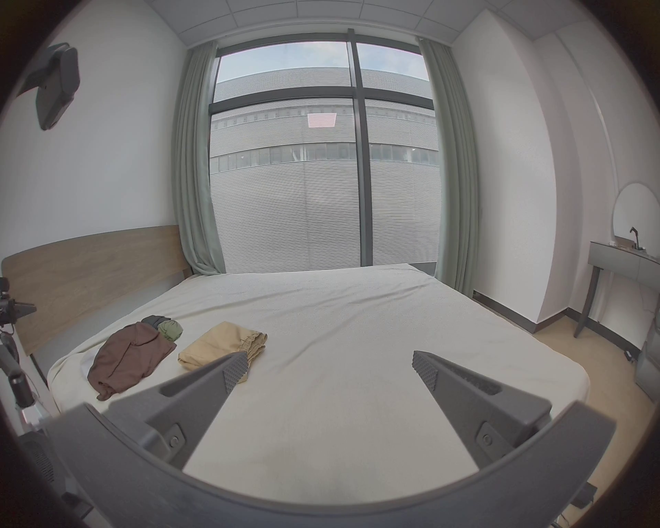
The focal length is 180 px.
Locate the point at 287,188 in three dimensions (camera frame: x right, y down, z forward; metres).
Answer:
(-0.356, -0.659, 1.455)

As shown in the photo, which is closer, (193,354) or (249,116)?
(193,354)

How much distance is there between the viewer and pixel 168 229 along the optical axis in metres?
1.128

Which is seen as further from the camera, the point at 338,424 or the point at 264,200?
the point at 264,200

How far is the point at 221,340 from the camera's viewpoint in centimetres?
51.2

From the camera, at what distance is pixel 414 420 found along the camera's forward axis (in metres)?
0.275

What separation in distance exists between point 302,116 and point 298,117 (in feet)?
0.121

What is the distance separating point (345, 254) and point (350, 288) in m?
0.640

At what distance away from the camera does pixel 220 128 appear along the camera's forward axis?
125.0 centimetres

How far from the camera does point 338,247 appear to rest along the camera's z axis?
160.5 cm

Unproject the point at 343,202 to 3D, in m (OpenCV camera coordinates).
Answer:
(0.126, -0.548, 1.527)

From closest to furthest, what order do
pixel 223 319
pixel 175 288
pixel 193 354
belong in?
pixel 193 354
pixel 223 319
pixel 175 288

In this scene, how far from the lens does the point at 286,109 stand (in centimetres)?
127.9

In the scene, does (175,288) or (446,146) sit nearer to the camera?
(175,288)

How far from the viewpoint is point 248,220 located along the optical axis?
1.471m

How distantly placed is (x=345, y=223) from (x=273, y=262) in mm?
742

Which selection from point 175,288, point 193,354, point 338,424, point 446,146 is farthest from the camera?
point 446,146

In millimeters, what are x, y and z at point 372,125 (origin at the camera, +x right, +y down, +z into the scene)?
(390, -1240, 1312)

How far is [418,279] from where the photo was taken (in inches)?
42.81

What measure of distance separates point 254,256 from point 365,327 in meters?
1.254

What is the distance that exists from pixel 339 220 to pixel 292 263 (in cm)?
56.8

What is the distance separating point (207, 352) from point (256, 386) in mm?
190

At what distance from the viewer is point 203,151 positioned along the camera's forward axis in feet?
3.793
